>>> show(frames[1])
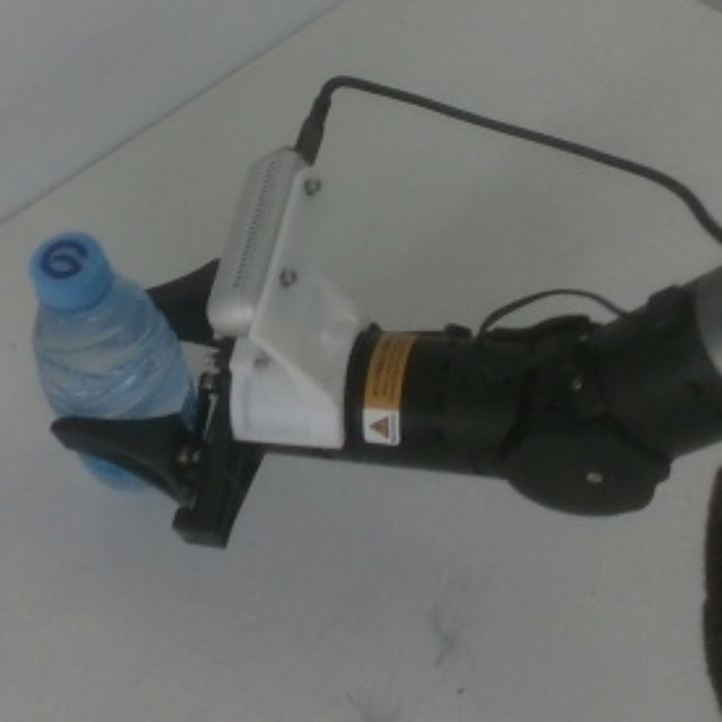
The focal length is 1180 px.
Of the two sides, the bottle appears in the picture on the left.
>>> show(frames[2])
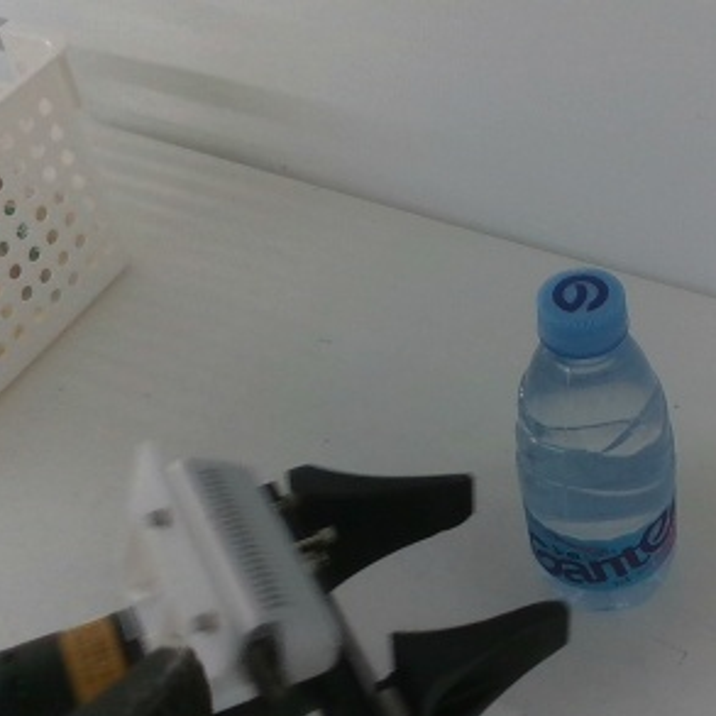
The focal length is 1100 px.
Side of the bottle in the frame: right.
